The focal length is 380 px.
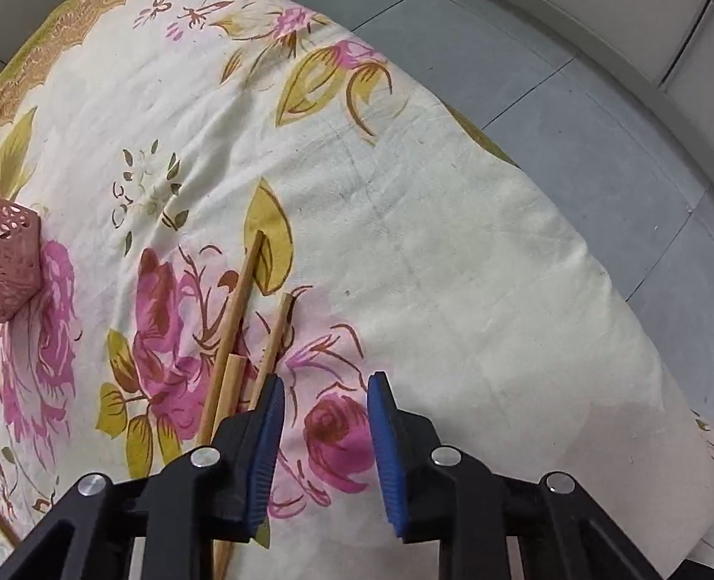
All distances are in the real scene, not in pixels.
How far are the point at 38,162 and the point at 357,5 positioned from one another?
605 mm

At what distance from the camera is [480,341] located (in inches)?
5.23

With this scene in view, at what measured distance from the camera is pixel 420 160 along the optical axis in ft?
0.493

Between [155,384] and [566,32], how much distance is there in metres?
0.677

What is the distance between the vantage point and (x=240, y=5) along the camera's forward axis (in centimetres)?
20.0

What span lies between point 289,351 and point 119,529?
0.324 ft

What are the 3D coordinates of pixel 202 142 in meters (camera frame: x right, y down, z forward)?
(-0.080, -0.079, 0.178)

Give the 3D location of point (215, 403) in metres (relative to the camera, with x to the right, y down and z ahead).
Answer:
(-0.061, 0.049, 0.151)

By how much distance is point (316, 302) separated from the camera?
0.493 feet

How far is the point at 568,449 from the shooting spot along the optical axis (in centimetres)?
11.7

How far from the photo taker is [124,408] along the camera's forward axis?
16.4 centimetres

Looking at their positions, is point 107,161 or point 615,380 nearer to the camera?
point 615,380

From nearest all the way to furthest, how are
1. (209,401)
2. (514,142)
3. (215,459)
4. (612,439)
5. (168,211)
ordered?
(215,459) → (612,439) → (209,401) → (168,211) → (514,142)

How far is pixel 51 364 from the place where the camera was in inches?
7.24

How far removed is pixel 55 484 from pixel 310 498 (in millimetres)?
191

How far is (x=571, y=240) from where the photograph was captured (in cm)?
13.2

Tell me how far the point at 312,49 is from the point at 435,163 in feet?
0.324

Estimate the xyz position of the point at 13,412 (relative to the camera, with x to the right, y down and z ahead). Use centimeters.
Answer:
(-25.8, 9.4, 18.9)

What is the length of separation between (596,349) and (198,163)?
0.200 meters

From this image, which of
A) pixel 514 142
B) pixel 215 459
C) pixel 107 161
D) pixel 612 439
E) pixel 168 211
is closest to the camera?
pixel 215 459

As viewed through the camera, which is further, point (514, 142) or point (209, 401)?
point (514, 142)

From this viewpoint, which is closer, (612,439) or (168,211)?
(612,439)

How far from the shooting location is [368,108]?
16.0cm
